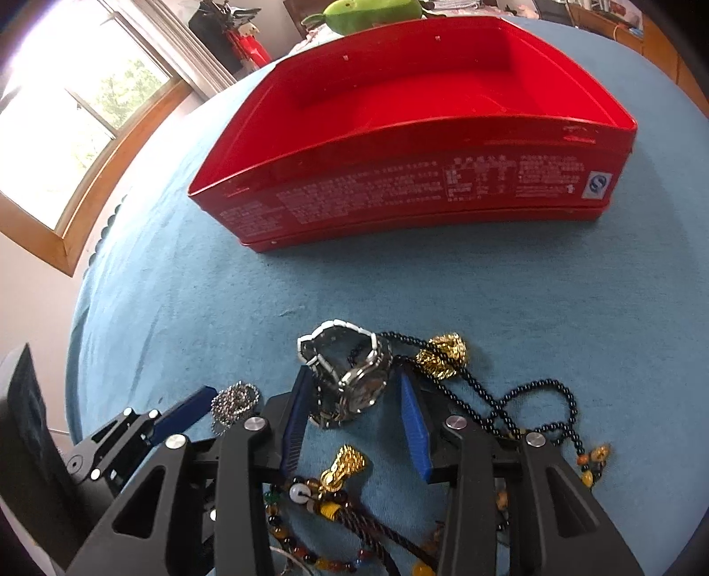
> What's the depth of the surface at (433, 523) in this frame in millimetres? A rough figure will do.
92
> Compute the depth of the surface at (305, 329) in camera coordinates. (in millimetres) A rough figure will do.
151
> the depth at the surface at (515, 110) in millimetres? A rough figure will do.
154
